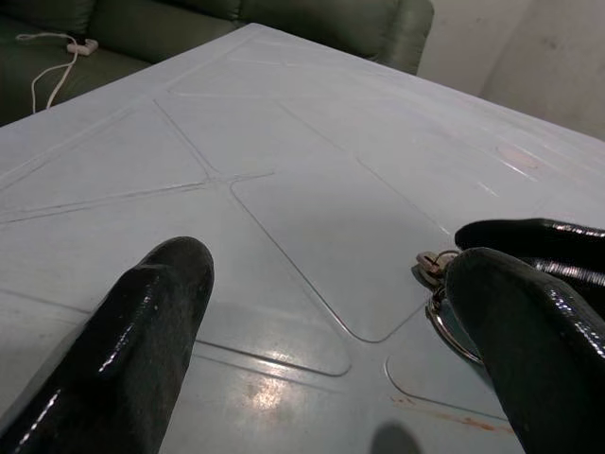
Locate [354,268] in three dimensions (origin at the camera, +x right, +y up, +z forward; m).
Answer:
(0.022, -0.017, 0.170)

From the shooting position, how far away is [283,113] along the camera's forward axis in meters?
0.320

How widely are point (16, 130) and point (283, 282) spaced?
0.144m

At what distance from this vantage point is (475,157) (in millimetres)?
388

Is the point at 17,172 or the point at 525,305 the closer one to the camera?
the point at 525,305

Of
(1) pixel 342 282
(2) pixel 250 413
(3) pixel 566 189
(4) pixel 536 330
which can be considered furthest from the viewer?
(3) pixel 566 189

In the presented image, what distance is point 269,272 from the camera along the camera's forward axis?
5.93 inches

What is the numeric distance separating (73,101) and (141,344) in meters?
0.211

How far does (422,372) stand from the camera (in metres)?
0.131

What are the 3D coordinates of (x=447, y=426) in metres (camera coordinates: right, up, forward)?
(0.043, -0.059, 0.115)

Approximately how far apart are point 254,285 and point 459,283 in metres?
0.073

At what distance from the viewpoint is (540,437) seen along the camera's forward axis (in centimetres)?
6.8

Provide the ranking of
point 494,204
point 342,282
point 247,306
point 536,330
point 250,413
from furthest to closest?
point 494,204, point 342,282, point 247,306, point 250,413, point 536,330

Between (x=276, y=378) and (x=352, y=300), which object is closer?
(x=276, y=378)

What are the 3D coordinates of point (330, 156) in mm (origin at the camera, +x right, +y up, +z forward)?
(17, 51, 270)

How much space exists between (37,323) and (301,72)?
1.433 feet

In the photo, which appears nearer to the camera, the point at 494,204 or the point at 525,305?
the point at 525,305

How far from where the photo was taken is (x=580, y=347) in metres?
0.062

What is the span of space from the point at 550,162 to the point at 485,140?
0.285 ft

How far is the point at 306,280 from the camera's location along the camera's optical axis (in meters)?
0.154

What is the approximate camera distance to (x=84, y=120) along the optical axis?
0.205 meters

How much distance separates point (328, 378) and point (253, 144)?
17.1cm

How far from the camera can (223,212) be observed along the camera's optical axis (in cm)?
17.5
